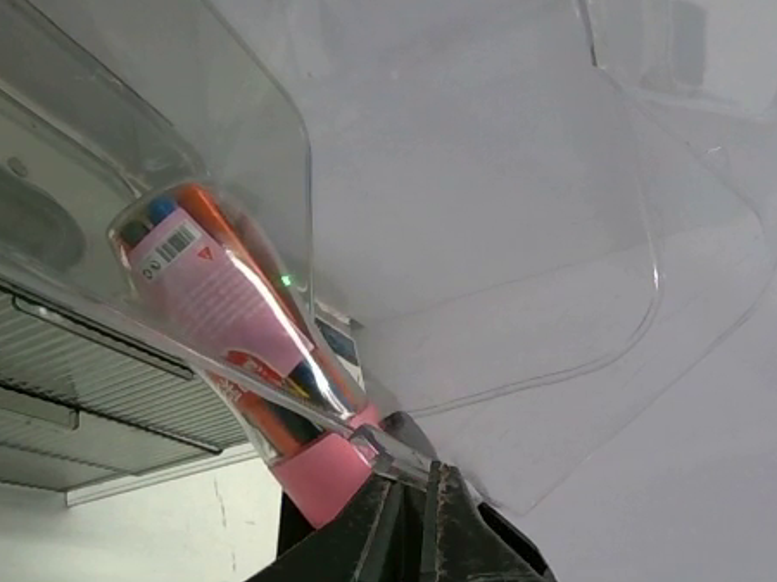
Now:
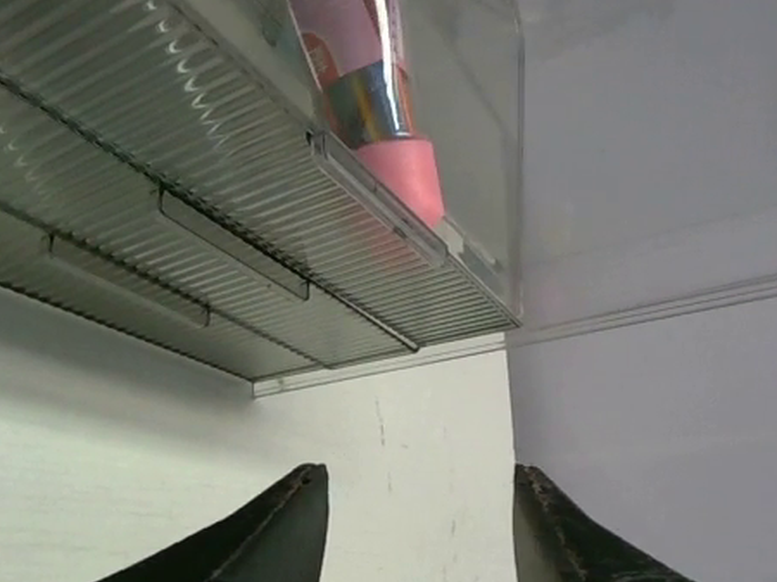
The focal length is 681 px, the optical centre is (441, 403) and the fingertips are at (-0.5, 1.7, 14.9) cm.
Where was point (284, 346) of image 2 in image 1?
[79, 462]
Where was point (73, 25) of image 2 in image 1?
out of view
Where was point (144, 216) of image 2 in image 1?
out of view
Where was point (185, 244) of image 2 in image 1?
out of view
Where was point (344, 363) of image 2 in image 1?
[151, 469]
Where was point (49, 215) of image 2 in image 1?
out of view
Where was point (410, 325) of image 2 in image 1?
[202, 433]
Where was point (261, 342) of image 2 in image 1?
[53, 461]
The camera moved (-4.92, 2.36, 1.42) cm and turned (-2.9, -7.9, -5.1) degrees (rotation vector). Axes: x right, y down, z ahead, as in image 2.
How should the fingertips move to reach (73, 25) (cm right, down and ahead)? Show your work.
Same point in image 1: out of view, so can't triangulate
Depth ~ 14.5 cm
Right of the camera ~ -8.0 cm
Down from the camera ~ -8.2 cm
Offset = (right, down, depth) - fingertips = (-8.0, -8.2, 14.5) - (-0.5, 1.7, 14.9) = (-7.5, -9.9, -0.4) cm
Between the fingers? no
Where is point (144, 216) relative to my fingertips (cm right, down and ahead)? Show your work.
Same point in image 1: out of view, so can't triangulate
Depth ~ 20.5 cm
Right of the camera = (x - centre x) * depth / focal length = (144 - 441) * 20.5 / 681 = -8.9 cm
Down from the camera = (y - centre y) * depth / focal length = (216 - 403) * 20.5 / 681 = -5.6 cm
Offset = (right, down, depth) - fingertips = (-8.9, -5.6, 20.5) - (-0.5, 1.7, 14.9) = (-8.4, -7.3, 5.6) cm
Between the fingers? no
